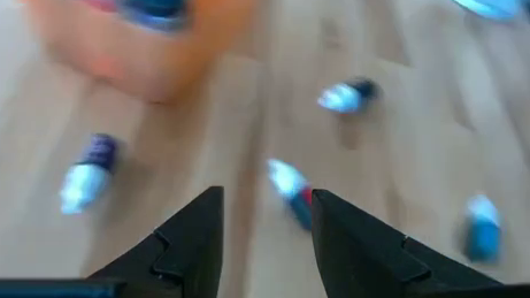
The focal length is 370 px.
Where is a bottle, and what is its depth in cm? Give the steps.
Pixel: (89, 175)
Edge pixels: (73, 165), (104, 187)
Size in pixels = √((104 − 73)² + (187 − 165)²) = 38 px
Physical size ≈ 2.1 cm
Distance = focal length × physical size / size in pixels = 370 × 2.1 / 38 = 20.4 cm
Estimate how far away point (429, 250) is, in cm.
7.0
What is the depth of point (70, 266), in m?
0.193
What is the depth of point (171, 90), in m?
0.261
